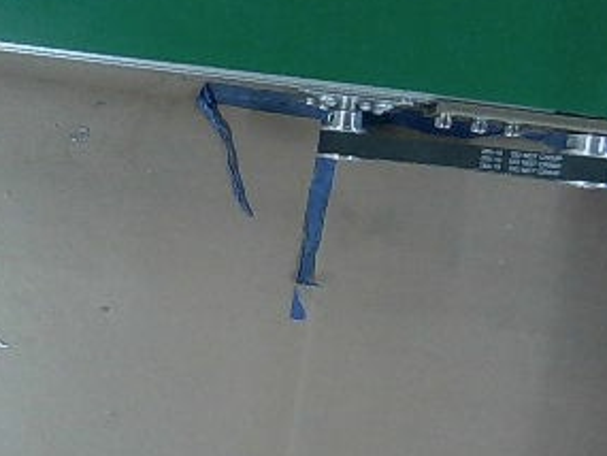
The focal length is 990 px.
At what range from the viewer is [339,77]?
0.405 meters

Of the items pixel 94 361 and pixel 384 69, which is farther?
pixel 94 361

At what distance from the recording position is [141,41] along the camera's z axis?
39.9cm

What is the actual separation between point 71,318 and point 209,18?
0.164 meters

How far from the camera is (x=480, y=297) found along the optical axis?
1.600 feet

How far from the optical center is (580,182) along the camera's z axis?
0.419 meters

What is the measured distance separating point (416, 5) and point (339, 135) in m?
0.064

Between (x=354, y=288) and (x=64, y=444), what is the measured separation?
160 mm

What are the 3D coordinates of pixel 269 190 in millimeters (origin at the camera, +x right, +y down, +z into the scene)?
(-17, -18, 477)

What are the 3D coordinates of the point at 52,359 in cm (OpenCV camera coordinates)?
(-12.2, 6.3, 47.1)

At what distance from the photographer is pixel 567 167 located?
1.366 ft

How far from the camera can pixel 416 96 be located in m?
0.408

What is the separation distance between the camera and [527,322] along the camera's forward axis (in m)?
0.490

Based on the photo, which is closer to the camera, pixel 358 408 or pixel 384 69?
pixel 384 69

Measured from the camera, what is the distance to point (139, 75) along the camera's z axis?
0.469 m

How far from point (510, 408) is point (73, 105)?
0.844 feet

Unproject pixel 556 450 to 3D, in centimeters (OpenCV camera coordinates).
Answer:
(12.4, 10.9, 49.4)

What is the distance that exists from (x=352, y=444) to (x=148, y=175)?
164 millimetres

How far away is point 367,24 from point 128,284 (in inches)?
6.66

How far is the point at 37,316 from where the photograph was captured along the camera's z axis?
470mm
